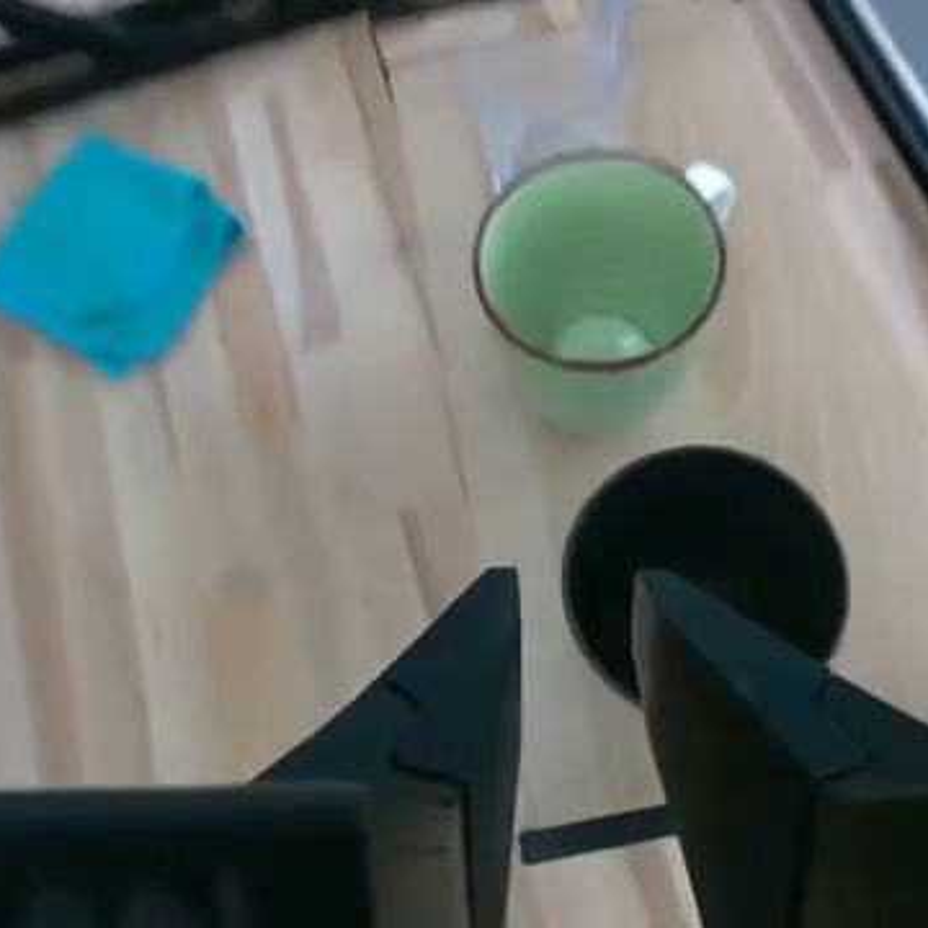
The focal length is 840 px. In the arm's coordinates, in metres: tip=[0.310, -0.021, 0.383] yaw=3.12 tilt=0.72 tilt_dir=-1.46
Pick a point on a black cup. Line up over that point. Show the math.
Black cup: at (702, 514)
Spot straight below the gripper: (613, 724)
Offset right in the picture: about 0.030 m
Offset up in the picture: about 0.056 m
Picture right, in the arm's axes = (cos(yaw), sin(yaw)) = (cos(3.12), sin(3.12)) = (-1.000, 0.022)
Picture up, in the arm's axes = (-sin(yaw), cos(yaw)) = (-0.022, -1.000)
Move = offset right * picture right + offset up * picture up = 0.030 * (-1.000, 0.022) + 0.056 * (-0.022, -1.000) = (-0.031, -0.055) m
New position = tip + move = (0.310, -0.021) + (-0.031, -0.055) = (0.279, -0.076) m
Length of the move = sqrt((-0.031)^2 + (-0.055)^2) = 0.063 m
Already lined up (within 0.02 m)? 0.063 >= 0.02, so no
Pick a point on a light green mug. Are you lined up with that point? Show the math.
Light green mug: at (599, 241)
Spot straight below the gripper: (613, 724)
Offset right in the picture: about 0.001 m
Offset up in the picture: about 0.179 m
Picture right, in the arm's axes = (cos(yaw), sin(yaw)) = (cos(3.12), sin(3.12)) = (-1.000, 0.022)
Picture up, in the arm's axes = (-sin(yaw), cos(yaw)) = (-0.022, -1.000)
Move = offset right * picture right + offset up * picture up = 0.001 * (-1.000, 0.022) + 0.179 * (-0.022, -1.000) = (-0.005, -0.179) m
New position = tip + move = (0.310, -0.021) + (-0.005, -0.179) = (0.305, -0.200) m
Length of the move = sqrt((-0.005)^2 + (-0.179)^2) = 0.179 m
Lined up (within 0.02 m)? 0.179 >= 0.02, so no
